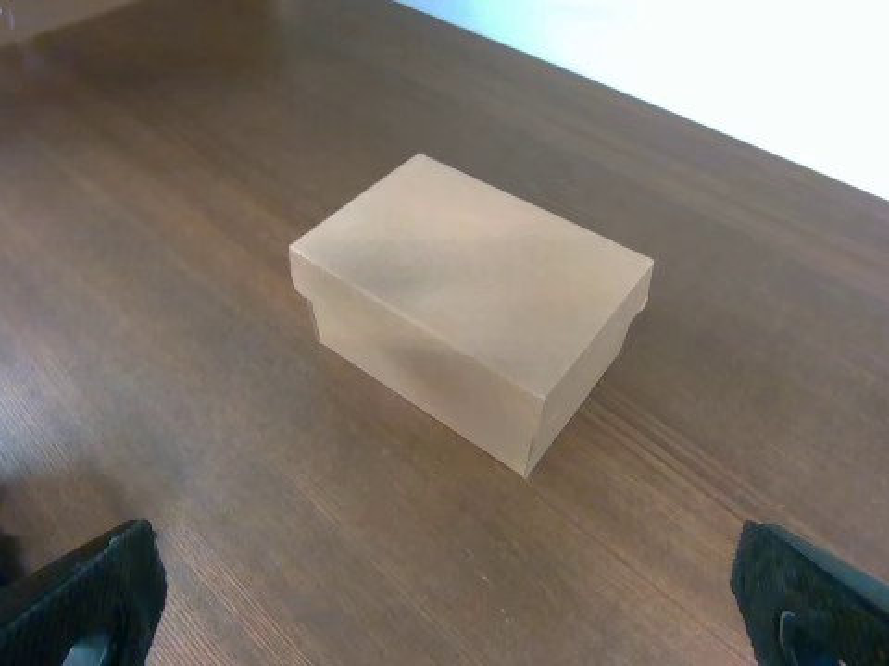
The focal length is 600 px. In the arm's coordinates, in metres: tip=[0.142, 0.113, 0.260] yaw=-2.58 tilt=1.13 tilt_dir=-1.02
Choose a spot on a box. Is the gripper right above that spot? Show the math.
Box: pixel (478, 298)
Where the gripper would land: below the image
Error right in the image ~ 0.016 m
Error up in the image ~ 0.215 m
Image right, in the arm's axes = (cos(yaw), sin(yaw)) = (cos(-2.58), sin(-2.58)) = (-0.846, -0.533)
Image up, in the arm's axes = (-sin(yaw), cos(yaw)) = (0.533, -0.846)
Move = error right * image right + error up * image up = 0.016 * (-0.846, -0.533) + 0.215 * (0.533, -0.846) = (0.101, -0.190) m
Target = tip + move = (0.142, 0.113) + (0.101, -0.190) = (0.243, -0.077) m
Length of the move = sqrt(0.101**2 + (-0.190)**2) = 0.215 m
Lined up (within 0.02 m)? 0.215 >= 0.02, so no
